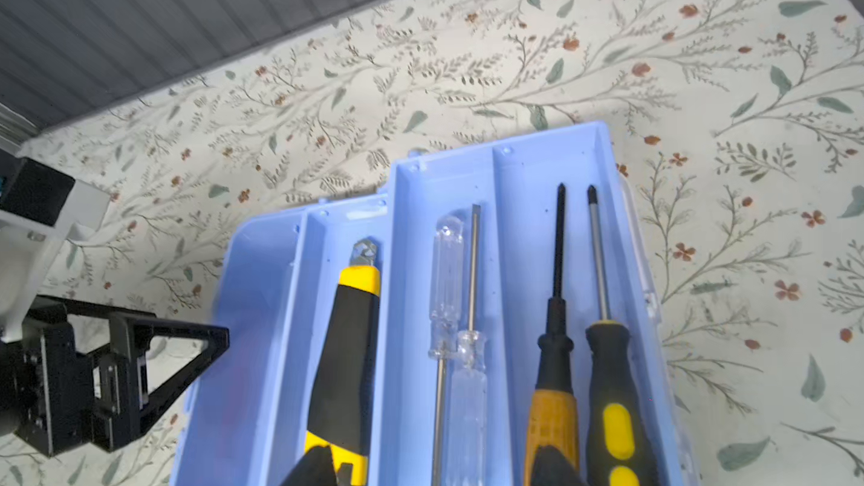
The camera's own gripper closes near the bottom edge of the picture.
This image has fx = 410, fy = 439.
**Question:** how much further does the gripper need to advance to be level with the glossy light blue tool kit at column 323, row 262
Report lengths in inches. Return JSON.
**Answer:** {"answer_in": 8}

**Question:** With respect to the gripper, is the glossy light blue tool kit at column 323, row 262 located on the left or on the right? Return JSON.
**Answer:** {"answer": "left"}

